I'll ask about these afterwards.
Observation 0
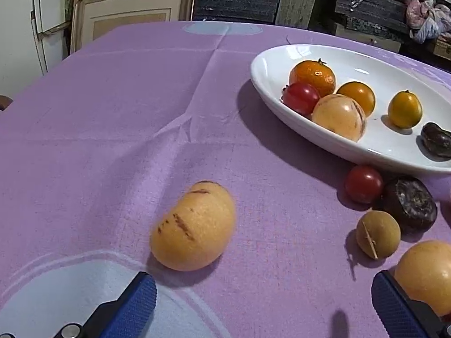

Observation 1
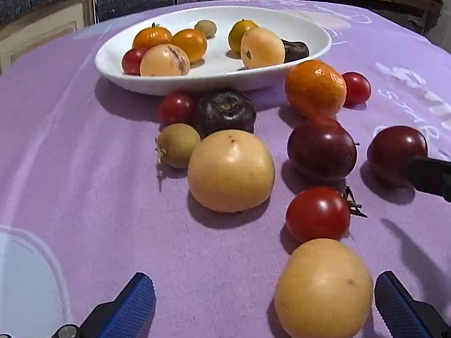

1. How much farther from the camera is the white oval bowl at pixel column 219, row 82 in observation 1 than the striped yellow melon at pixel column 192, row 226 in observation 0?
6.7 centimeters.
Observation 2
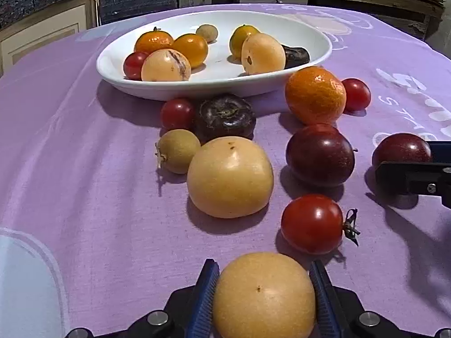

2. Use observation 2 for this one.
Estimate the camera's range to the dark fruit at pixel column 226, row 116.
~18.1 centimeters.
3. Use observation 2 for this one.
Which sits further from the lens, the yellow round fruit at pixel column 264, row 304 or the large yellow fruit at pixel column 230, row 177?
The large yellow fruit.
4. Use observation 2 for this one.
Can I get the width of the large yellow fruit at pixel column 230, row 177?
~4.5 centimeters.
